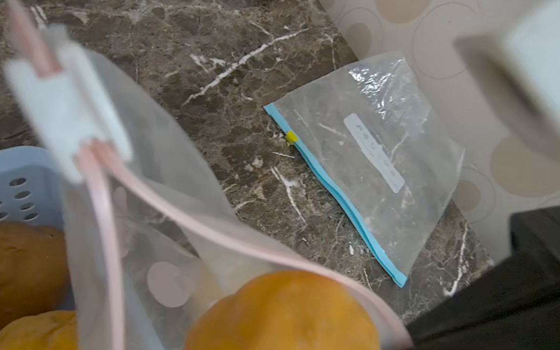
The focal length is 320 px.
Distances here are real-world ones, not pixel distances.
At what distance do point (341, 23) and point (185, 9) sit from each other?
1.138 ft

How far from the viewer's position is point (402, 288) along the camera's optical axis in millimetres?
391

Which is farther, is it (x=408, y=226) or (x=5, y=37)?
(x=408, y=226)

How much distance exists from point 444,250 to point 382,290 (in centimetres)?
15.2

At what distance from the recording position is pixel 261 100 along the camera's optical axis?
16.11 inches

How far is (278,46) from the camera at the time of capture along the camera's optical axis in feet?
1.557

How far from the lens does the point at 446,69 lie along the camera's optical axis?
1.821ft

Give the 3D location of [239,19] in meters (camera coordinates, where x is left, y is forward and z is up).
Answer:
(0.057, 0.456, 0.196)

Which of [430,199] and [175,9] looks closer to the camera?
[175,9]

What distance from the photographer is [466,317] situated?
95mm

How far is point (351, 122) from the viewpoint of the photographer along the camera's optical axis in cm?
47.8

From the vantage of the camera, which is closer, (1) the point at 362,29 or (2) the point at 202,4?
(2) the point at 202,4

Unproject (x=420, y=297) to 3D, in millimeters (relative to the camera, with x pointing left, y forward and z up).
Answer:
(-179, 400, -148)

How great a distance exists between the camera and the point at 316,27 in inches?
21.61

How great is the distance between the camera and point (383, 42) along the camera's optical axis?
2.005ft

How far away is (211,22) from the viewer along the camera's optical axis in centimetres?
42.5

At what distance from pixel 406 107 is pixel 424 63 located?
0.092m

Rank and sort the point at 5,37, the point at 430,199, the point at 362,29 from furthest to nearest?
1. the point at 362,29
2. the point at 430,199
3. the point at 5,37

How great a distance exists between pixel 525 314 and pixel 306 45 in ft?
1.578

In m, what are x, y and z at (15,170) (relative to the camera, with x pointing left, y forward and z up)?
(0.146, 0.172, 0.002)

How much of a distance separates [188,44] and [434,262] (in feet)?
1.372

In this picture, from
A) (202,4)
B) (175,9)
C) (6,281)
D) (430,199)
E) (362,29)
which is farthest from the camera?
(362,29)

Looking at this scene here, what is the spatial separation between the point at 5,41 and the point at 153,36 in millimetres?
134
